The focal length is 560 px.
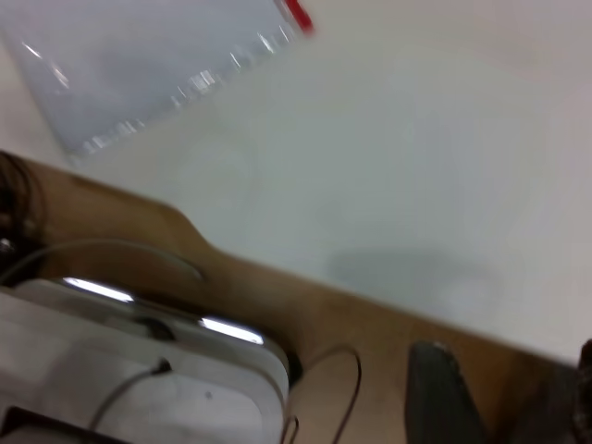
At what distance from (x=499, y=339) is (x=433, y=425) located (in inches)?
17.67

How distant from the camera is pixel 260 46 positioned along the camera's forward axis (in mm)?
516

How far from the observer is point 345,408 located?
4.549ft

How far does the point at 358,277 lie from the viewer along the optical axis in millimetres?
504

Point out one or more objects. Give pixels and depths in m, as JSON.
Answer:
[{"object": "bag", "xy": [140, 66], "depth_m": 0.517}, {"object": "white box", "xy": [120, 370], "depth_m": 0.812}]

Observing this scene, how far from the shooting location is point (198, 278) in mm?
1393

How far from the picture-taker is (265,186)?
1.675 ft

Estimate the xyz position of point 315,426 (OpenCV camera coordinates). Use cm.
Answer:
(6.1, 49.1, 138.8)

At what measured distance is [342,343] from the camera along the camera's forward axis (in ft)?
4.55

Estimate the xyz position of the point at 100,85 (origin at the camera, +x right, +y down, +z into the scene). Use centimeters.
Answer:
(-17.4, -12.9, 51.7)

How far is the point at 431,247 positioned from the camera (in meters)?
0.50

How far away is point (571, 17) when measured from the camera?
504 millimetres

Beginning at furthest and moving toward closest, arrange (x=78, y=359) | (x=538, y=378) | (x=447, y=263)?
(x=538, y=378), (x=78, y=359), (x=447, y=263)

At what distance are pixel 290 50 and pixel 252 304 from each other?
37.35 inches

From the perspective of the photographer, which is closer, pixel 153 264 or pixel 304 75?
pixel 304 75

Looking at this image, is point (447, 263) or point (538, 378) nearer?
point (447, 263)

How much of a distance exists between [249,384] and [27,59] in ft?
1.74

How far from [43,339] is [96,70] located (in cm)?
46.3
